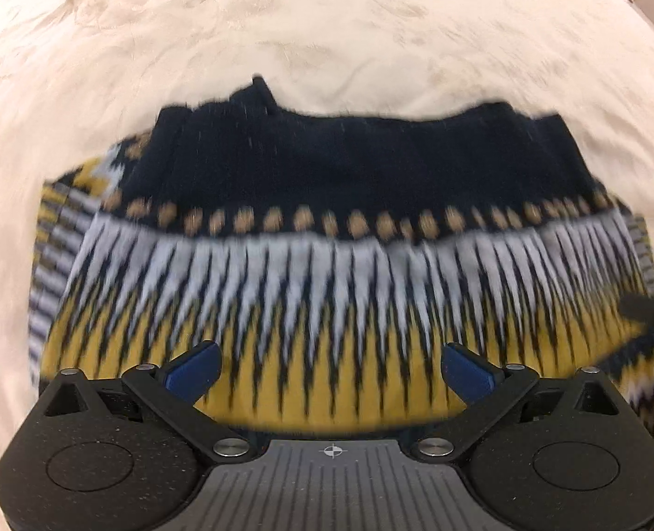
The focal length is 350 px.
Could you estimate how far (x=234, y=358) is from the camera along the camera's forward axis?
0.151m

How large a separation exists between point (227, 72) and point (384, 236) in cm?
16.3

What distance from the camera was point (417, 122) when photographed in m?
0.209

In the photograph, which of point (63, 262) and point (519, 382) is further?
point (63, 262)

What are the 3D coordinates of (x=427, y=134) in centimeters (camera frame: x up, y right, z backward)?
(8.5, 6.4, -20.5)

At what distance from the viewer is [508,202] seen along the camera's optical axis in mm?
189

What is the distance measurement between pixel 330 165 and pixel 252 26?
162 millimetres

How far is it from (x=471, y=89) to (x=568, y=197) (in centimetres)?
10.9

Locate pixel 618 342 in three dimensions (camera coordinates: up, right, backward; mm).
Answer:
(-49, 188, -159)

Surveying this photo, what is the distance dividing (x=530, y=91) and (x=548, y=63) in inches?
3.27

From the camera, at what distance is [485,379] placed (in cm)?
9.3

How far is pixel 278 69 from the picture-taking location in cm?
21.6

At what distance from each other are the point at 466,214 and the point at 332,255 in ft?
0.269

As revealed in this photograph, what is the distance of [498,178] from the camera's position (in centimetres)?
19.5

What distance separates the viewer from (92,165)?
176mm

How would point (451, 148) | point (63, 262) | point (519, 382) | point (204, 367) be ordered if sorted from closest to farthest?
point (519, 382) < point (204, 367) < point (63, 262) < point (451, 148)

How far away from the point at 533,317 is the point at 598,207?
11.8 centimetres

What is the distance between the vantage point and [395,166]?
0.196 m

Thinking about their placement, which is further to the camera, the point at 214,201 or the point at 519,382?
the point at 214,201

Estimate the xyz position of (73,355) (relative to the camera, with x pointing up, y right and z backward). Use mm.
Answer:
(-46, -133, -140)

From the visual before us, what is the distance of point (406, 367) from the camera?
15.4 centimetres

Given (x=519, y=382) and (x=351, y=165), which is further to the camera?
(x=351, y=165)

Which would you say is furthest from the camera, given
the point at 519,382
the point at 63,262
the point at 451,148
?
the point at 451,148
